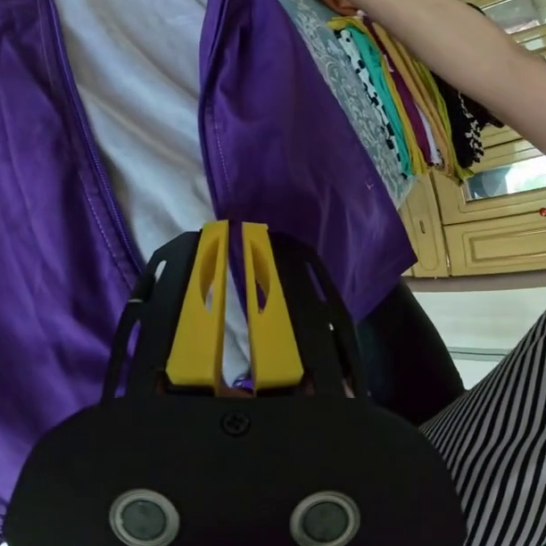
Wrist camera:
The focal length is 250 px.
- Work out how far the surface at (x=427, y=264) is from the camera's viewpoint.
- about 64.0 inches
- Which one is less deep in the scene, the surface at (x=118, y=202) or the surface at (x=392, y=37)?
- the surface at (x=118, y=202)
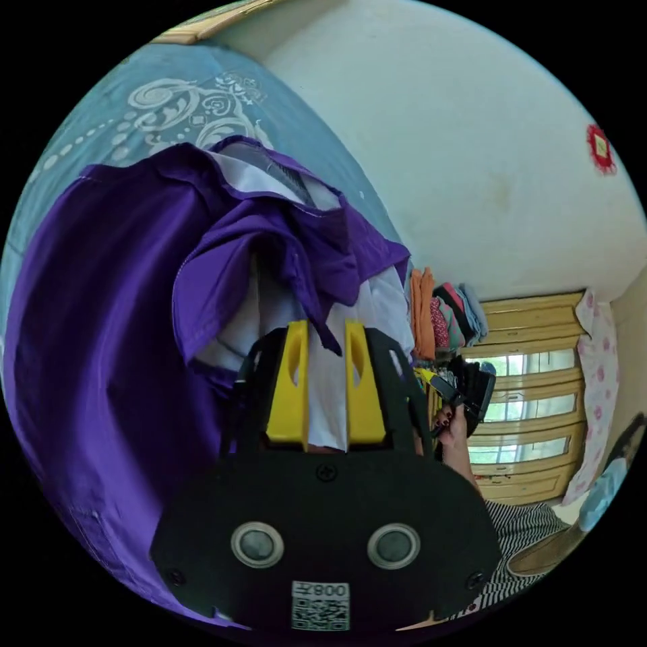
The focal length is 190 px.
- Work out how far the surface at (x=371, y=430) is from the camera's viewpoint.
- about 2.5 inches
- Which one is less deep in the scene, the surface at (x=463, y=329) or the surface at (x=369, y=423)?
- the surface at (x=369, y=423)
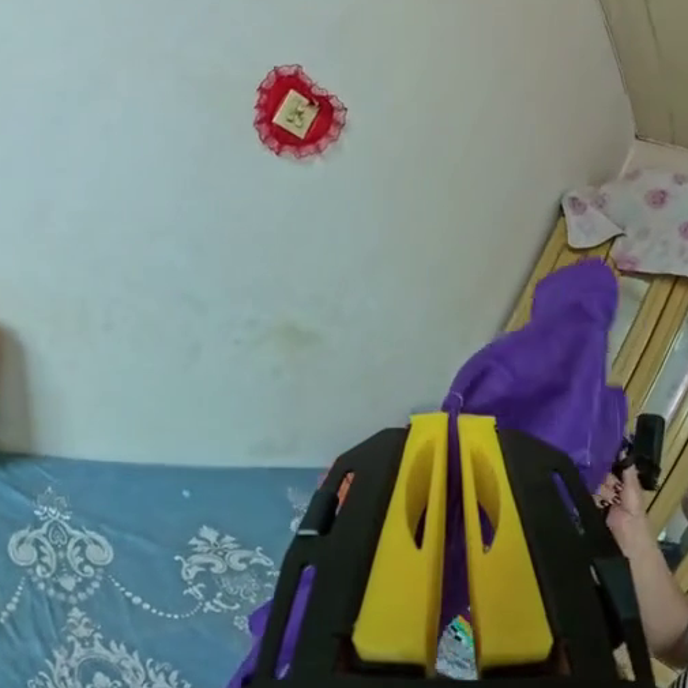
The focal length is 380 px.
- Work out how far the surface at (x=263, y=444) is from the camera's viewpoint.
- about 57.9 inches
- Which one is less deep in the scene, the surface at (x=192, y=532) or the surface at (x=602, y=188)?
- the surface at (x=192, y=532)
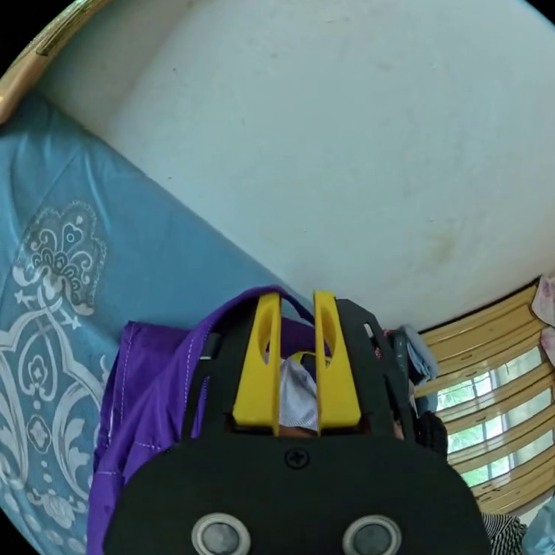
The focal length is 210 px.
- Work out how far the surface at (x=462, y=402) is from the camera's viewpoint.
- about 40.6 inches
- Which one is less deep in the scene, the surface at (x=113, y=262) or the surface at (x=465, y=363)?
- the surface at (x=113, y=262)
